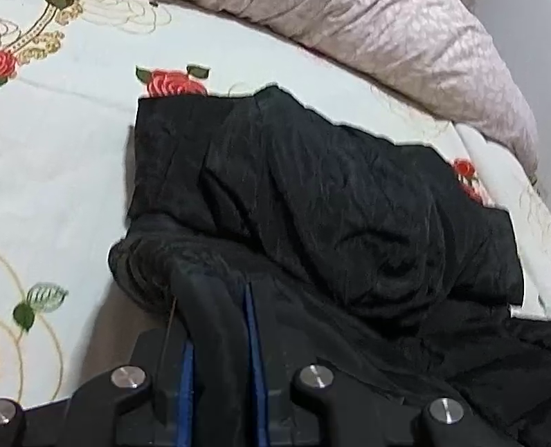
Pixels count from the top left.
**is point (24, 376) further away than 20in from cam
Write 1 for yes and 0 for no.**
0

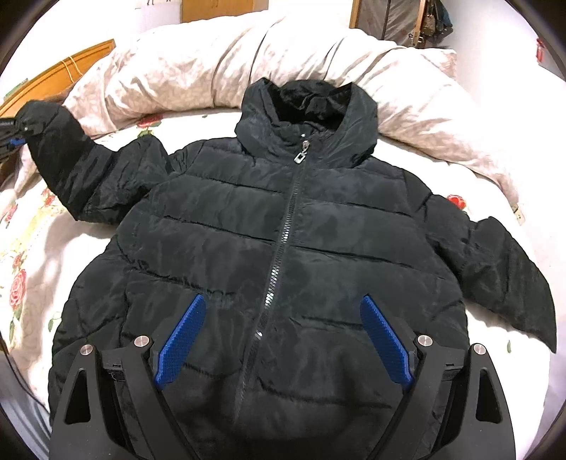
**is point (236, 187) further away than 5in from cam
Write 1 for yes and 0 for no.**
1

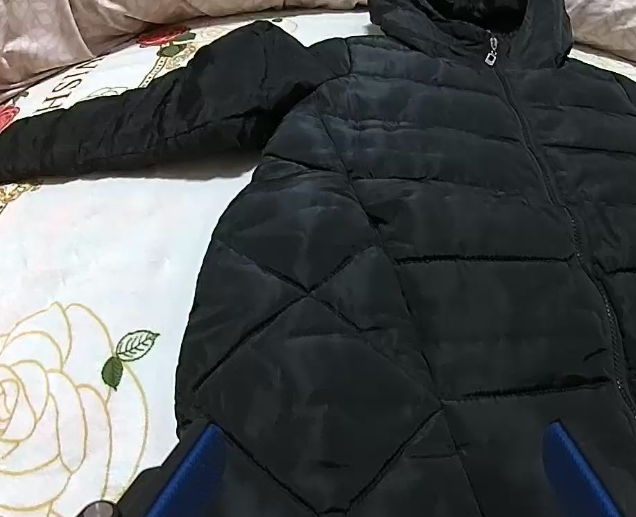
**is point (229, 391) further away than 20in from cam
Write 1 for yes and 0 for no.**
0

